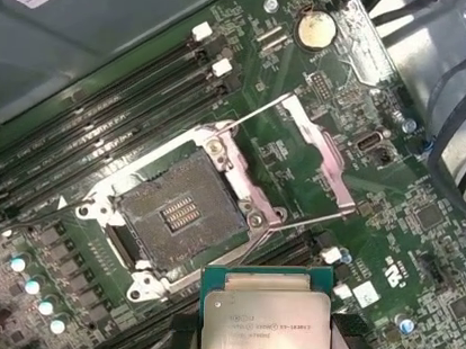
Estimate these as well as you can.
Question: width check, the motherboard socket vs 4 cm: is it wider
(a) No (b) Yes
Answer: (b)

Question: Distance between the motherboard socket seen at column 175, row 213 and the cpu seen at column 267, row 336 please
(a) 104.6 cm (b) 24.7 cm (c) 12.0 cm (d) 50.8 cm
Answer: (c)

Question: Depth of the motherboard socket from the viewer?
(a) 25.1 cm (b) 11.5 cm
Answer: (a)

